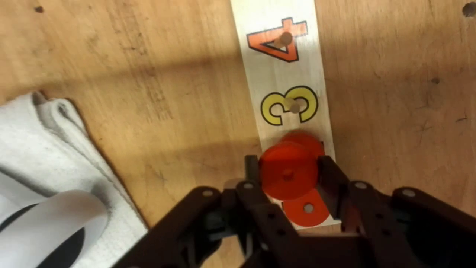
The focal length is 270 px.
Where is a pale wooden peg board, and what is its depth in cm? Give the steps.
Location: (276, 75)
Endpoints: (248, 84), (323, 74)
Apparent span = sqrt((323 - 248)^2 + (84 - 74)^2) = 76 px
Real span ≈ 5.6 cm
Depth = focal length * real span / apparent span = 270 * 5.6 / 76 = 19.9 cm
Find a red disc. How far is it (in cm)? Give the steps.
Location: (288, 166)
Endpoints: (284, 141), (292, 199)
Apparent span = sqrt((292 - 284)^2 + (199 - 141)^2) = 59 px
Real span ≈ 3.5 cm
Depth = focal length * real span / apparent span = 270 * 3.5 / 59 = 16.0 cm
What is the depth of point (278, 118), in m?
0.213
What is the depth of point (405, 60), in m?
0.196
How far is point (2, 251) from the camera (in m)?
0.155
